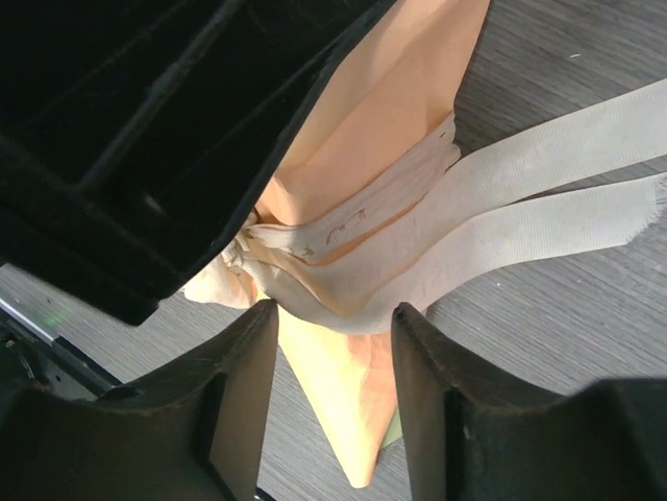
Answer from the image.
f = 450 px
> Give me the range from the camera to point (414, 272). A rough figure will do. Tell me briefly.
Around 0.20 metres.
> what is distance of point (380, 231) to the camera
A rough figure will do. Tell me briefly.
Approximately 0.18 metres.
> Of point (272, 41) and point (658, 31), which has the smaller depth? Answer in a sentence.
Point (272, 41) is nearer the lens.
